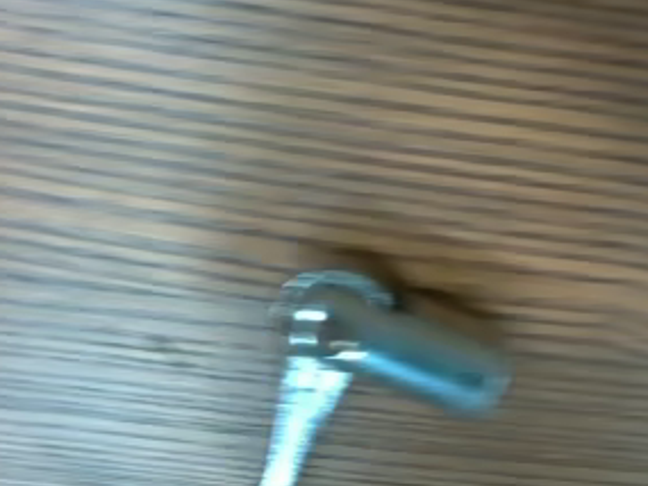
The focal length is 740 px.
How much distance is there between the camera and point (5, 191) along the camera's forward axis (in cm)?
12.4

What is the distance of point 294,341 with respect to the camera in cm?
11.4

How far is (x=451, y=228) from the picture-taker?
0.118 meters

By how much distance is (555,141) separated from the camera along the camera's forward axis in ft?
0.367

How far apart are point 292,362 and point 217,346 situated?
13 millimetres

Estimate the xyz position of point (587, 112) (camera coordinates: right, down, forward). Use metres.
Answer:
(0.039, -0.019, 0.110)

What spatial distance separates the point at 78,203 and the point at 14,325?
0.090ft

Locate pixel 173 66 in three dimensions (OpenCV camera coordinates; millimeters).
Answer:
(-22, -26, 114)

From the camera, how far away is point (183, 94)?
11.5cm

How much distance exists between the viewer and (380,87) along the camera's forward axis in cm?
11.2

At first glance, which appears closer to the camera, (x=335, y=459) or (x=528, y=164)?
(x=528, y=164)

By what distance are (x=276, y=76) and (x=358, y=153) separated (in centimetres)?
1.7

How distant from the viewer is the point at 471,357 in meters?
0.110

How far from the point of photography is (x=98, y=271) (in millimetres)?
127

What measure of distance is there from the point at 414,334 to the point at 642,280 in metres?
0.040

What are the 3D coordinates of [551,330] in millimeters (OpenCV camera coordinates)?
(39, 15, 122)

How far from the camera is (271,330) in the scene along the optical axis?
128 mm

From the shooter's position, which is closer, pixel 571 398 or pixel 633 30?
pixel 633 30

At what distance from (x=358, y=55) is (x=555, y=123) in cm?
3.1

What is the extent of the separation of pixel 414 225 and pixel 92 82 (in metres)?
0.054
